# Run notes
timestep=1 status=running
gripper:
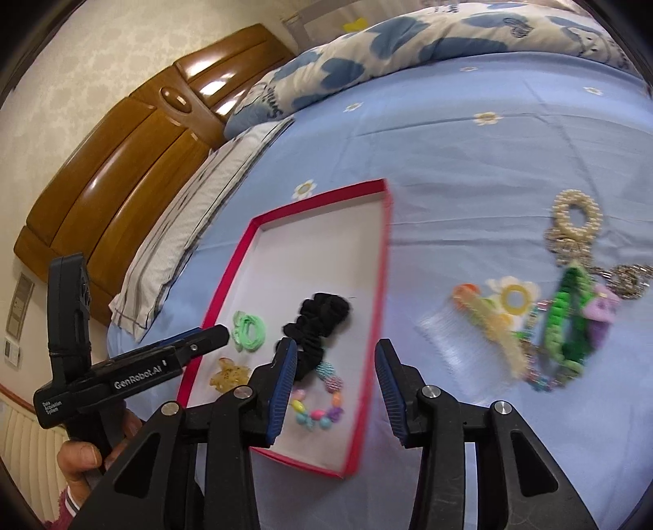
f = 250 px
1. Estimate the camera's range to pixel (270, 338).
Estimated at 0.246 metres.
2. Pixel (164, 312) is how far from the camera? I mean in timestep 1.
Pixel (164, 312) sits about 0.417 metres away.
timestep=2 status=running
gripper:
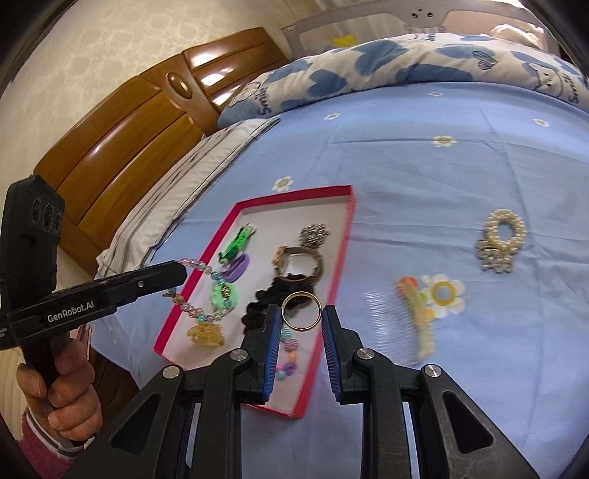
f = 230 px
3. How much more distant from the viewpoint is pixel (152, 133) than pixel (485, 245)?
Looks like 0.545 metres.
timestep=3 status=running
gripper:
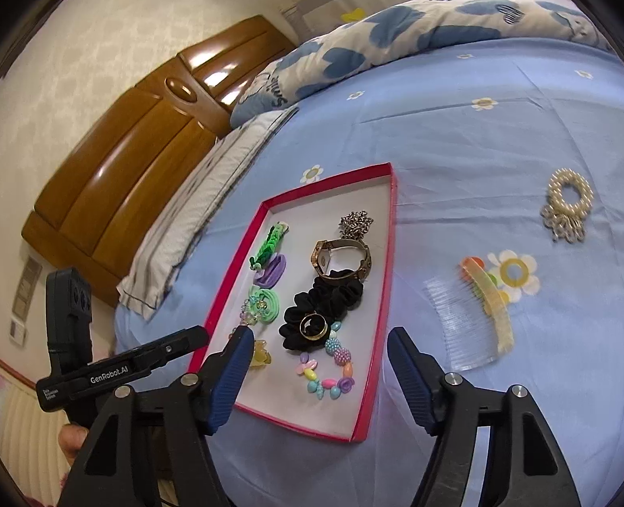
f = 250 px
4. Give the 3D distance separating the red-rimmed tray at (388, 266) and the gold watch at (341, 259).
About 0.071 metres apart.
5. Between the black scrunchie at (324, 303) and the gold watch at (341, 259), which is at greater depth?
I think the gold watch.
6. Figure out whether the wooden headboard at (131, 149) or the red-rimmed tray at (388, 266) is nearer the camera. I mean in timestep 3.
The red-rimmed tray is the nearer one.
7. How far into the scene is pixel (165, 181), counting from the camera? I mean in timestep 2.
Around 0.690 metres.
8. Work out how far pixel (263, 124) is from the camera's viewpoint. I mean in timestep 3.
It's 0.682 metres away.
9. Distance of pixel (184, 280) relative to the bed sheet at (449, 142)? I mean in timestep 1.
Roughly 0.523 metres.
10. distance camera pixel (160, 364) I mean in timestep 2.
0.248 metres or so.
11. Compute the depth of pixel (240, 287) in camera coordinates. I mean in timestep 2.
Roughly 0.288 metres from the viewpoint.
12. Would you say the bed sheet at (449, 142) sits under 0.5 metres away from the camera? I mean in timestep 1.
Yes.
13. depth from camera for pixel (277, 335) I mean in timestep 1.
About 0.244 metres.
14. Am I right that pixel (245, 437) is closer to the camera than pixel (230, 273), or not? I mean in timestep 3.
Yes.
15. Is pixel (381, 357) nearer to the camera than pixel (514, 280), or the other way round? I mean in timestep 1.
That's pixel (381, 357).
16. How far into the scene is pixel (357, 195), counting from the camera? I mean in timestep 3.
The depth is 0.304 metres.
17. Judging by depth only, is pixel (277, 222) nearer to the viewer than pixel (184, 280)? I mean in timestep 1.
Yes.
